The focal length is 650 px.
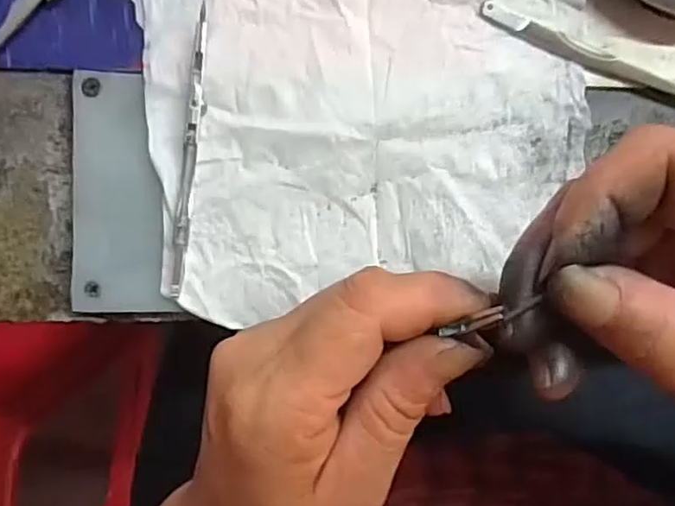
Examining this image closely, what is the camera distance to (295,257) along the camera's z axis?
0.865ft

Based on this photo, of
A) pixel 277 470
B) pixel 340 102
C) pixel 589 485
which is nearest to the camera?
pixel 277 470

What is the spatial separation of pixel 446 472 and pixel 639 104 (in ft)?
0.706

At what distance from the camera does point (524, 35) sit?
26.4cm

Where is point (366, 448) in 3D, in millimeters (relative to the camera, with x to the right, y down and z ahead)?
(8, 56, 183)

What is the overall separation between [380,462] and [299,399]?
0.036 m

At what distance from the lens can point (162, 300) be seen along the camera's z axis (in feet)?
0.866

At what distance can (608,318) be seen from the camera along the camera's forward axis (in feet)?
0.499

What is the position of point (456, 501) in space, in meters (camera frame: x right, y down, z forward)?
(0.064, 0.134, 0.341)

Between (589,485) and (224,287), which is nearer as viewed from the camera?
(224,287)

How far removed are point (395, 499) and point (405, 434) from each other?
187 millimetres

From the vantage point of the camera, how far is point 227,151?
10.20 inches

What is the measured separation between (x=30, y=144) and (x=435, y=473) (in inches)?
10.15

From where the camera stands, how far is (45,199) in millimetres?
268

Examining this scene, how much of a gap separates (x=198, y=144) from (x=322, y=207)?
54 mm

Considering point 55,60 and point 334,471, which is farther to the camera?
point 55,60

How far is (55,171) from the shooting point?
26.7 centimetres

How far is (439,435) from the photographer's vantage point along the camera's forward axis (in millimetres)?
363

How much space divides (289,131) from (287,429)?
128 mm

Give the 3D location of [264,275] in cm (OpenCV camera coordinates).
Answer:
(-2.9, 0.9, 26.4)

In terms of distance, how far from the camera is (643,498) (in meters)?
0.361

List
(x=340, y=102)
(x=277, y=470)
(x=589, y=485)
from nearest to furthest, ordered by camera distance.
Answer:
(x=277, y=470) → (x=340, y=102) → (x=589, y=485)
